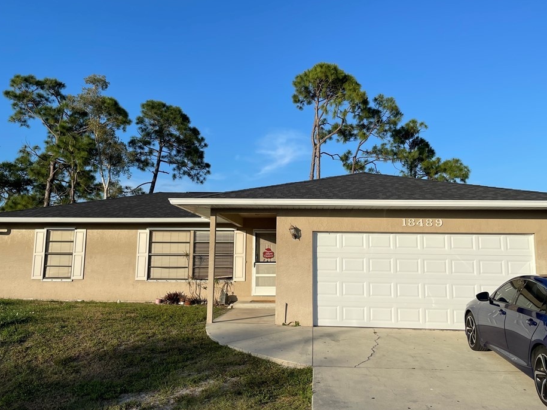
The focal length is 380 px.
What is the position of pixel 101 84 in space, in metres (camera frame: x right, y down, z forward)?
(-11.97, -8.41, 27.15)

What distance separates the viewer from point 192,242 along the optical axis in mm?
12255

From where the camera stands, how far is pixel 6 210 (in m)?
23.4

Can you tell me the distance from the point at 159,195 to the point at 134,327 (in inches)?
337

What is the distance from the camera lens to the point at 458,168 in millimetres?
24248

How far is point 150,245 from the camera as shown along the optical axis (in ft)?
40.4

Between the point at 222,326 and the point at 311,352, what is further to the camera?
the point at 222,326

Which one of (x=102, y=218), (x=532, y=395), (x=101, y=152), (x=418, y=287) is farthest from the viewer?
(x=101, y=152)

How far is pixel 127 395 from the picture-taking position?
4.69 meters

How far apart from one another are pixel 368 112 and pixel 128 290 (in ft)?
62.7

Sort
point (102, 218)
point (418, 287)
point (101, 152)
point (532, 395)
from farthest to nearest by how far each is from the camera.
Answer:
point (101, 152) → point (102, 218) → point (418, 287) → point (532, 395)

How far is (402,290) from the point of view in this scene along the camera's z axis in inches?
315

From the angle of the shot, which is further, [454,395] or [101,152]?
[101,152]

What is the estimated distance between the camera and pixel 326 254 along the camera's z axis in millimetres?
8249

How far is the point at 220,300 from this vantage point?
37.6 ft

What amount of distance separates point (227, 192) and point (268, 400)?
18.3ft

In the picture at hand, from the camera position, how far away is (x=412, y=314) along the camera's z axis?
26.1ft

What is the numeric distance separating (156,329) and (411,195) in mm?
6120

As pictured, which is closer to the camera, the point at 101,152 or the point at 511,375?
the point at 511,375

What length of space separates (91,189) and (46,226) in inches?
654

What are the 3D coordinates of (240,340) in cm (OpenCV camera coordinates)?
(-60, 243, 686)

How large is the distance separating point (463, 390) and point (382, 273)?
140 inches

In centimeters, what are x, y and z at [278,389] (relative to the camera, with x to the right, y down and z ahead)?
(6, 227, 469)
